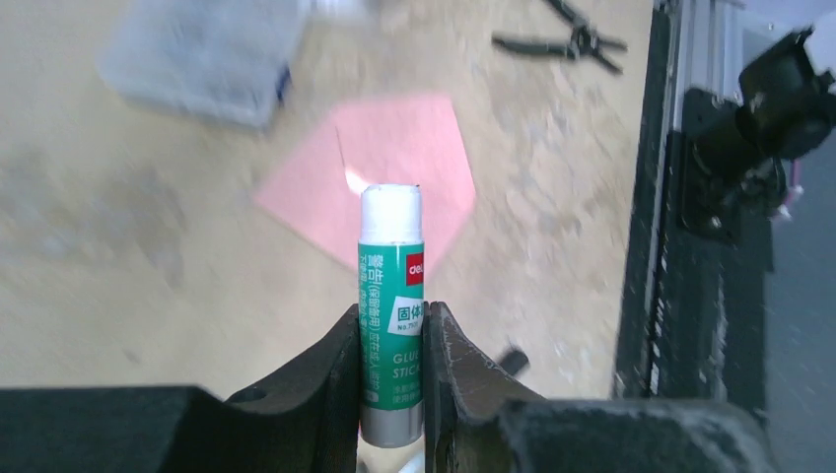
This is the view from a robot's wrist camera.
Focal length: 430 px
measured depth of the pink envelope ... 407 mm.
the glue stick len ... 74 mm.
grip width for the glue stick ... 18 mm.
